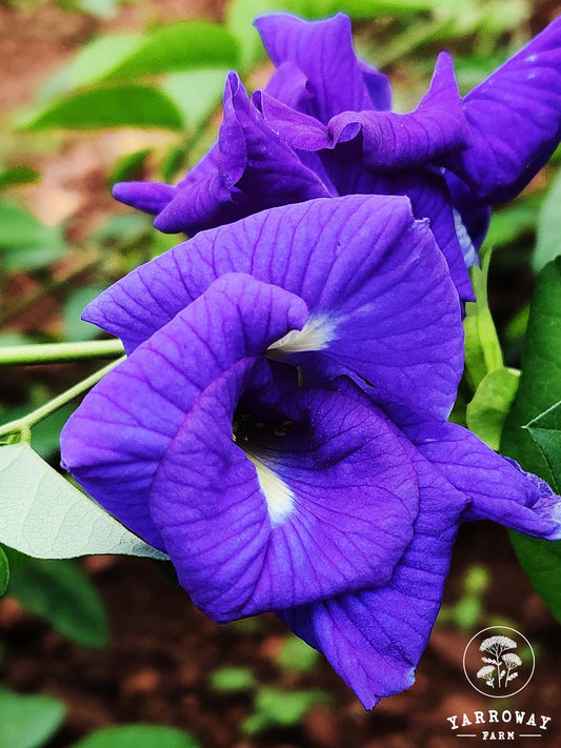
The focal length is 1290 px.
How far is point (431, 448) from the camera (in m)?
0.163
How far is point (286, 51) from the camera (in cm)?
18.3
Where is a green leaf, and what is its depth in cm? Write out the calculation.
Location: (155, 54)
Edge pixels: (71, 66), (235, 39)
Apparent size = √((235 − 71)² + (66 − 39)²) = 166 px
Physical size ≈ 3.3 cm
Distance = focal length × physical size / apparent size = 1290 × 3.3 / 166 = 25.6 cm
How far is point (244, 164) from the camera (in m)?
0.164
